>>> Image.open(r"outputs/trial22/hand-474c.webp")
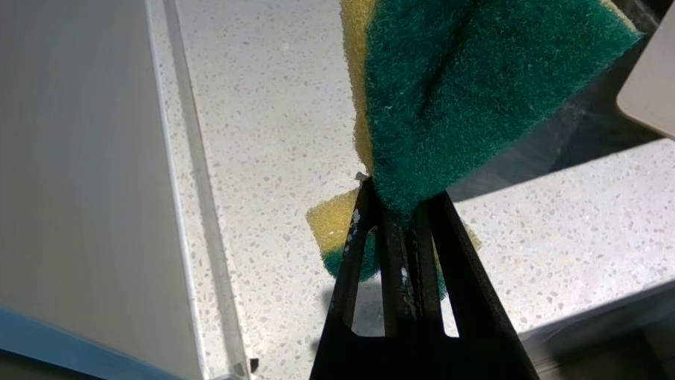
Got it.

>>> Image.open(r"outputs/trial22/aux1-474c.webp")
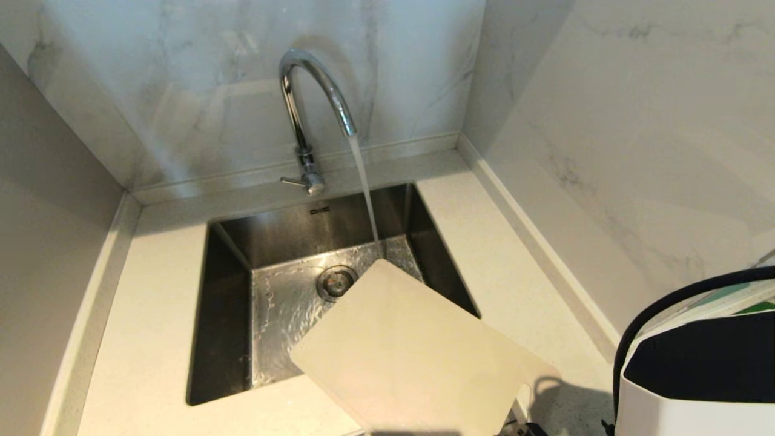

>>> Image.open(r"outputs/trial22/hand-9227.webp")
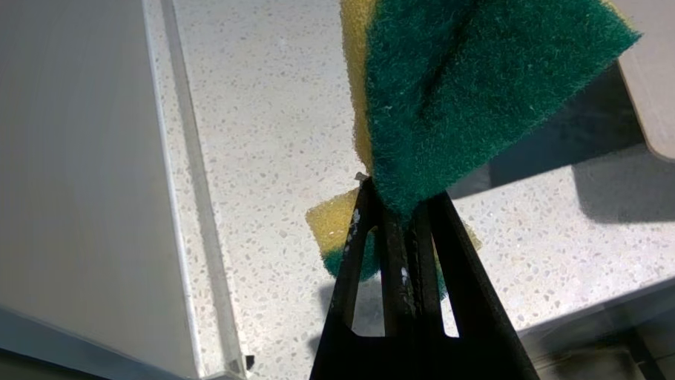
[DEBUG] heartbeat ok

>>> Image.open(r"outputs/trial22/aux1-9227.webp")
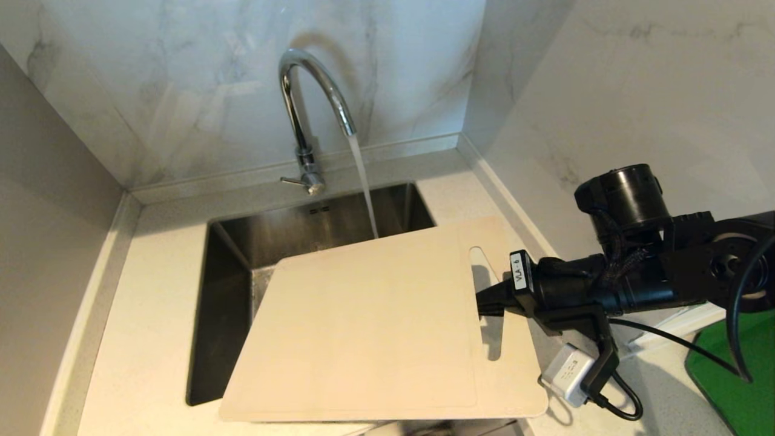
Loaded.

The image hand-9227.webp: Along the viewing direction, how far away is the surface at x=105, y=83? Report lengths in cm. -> 28.2 cm
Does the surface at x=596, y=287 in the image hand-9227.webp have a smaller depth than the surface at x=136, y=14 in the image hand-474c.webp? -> Yes
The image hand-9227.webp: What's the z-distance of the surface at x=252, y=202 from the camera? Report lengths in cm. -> 36.0 cm
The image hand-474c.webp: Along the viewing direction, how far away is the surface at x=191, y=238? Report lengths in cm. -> 31.3 cm
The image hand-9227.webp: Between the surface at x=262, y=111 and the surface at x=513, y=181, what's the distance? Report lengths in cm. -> 20.8 cm
